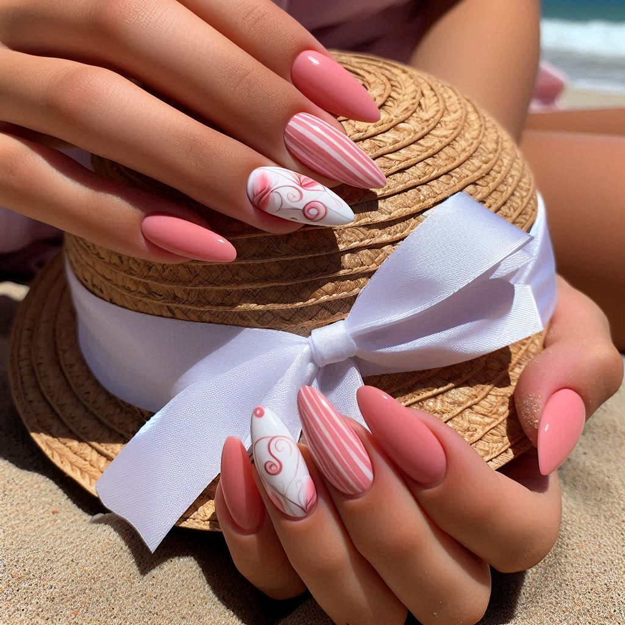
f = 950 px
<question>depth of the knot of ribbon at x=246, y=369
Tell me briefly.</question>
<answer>234 mm.</answer>
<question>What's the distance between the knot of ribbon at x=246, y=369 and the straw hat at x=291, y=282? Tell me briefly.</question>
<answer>24 mm</answer>
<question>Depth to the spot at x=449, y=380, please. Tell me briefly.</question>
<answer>About 246 mm.</answer>
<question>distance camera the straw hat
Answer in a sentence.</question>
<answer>The straw hat sits about 230 mm away.</answer>
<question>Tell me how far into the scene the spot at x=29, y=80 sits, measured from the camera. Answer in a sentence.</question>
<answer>The camera is 218 mm from the spot at x=29, y=80.</answer>
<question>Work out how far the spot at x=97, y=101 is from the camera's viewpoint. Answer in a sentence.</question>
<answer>I'd estimate 210 mm.</answer>
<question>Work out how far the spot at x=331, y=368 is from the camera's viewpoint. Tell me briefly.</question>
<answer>236 mm, roughly.</answer>
